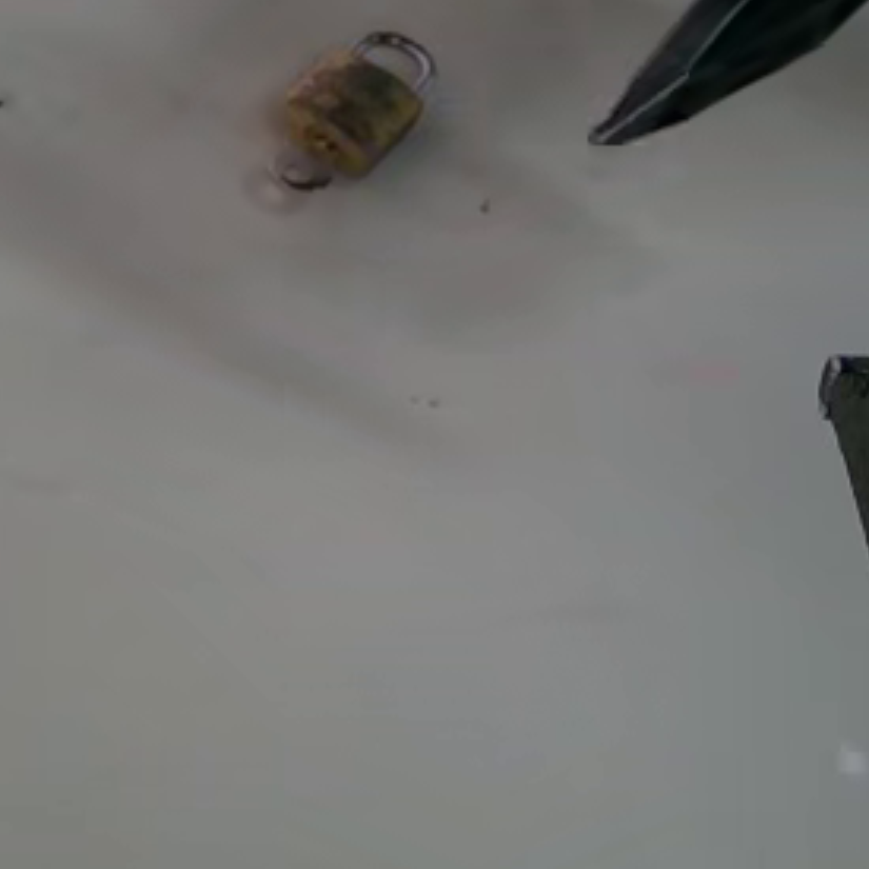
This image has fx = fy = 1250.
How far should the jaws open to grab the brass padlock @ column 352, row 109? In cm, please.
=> 2.3 cm
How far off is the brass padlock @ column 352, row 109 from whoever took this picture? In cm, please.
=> 24.5 cm
